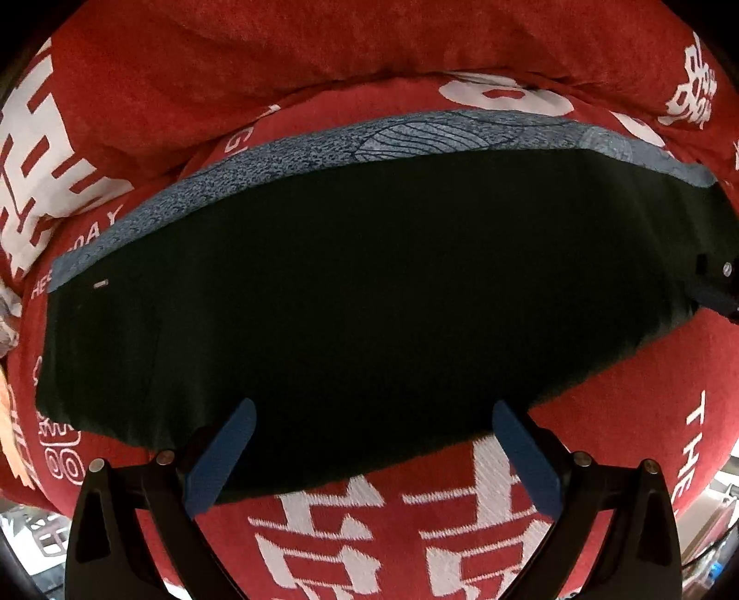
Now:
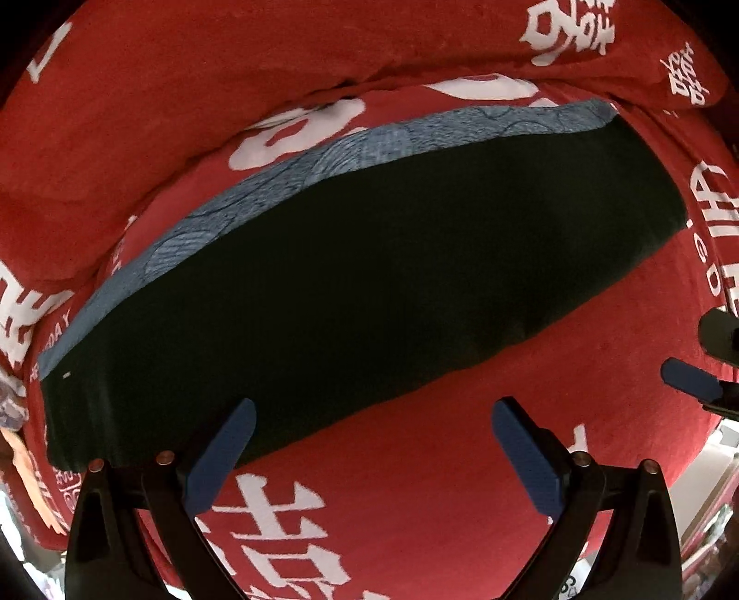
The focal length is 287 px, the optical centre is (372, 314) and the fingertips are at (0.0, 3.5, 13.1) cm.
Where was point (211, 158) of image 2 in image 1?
[407, 80]
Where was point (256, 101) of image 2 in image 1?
[491, 52]
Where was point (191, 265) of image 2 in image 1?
[430, 164]
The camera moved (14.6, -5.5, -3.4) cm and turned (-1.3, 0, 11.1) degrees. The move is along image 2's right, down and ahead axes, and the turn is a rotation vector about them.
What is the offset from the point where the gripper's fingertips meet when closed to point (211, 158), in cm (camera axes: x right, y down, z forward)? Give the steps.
Match in image 1: (407, 80)
Lens distortion: too large to triangulate
Depth: about 20.9 cm
Right of the camera: about -15.2 cm
Down from the camera: about -14.8 cm
From the fingertips = (right, down, depth) - fingertips = (-15.2, -14.8, 20.9) - (0.0, 3.5, 13.1) = (-15.2, -18.3, 7.8) cm
Between the fingers? no
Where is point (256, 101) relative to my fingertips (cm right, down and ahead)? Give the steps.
Match in image 1: (491, 52)
Lens distortion: too large to triangulate
Depth: about 16.3 cm
Right of the camera: about -9.0 cm
Down from the camera: about -16.6 cm
From the fingertips = (right, down, depth) - fingertips = (-9.0, -16.6, 16.3) - (0.0, 3.5, 13.1) = (-9.0, -20.1, 3.2) cm
Between the fingers? no
